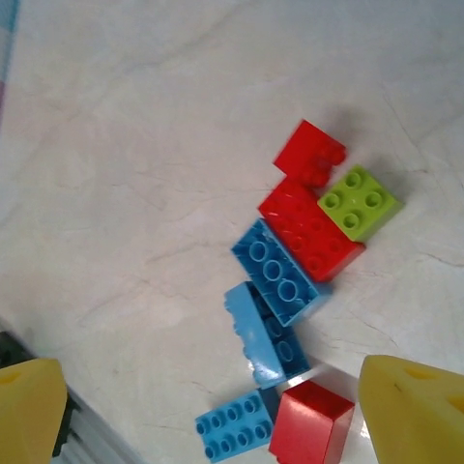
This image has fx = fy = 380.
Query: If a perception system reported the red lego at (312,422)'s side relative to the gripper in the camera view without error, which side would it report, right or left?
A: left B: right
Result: B
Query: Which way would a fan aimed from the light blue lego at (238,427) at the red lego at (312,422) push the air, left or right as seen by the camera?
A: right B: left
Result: A
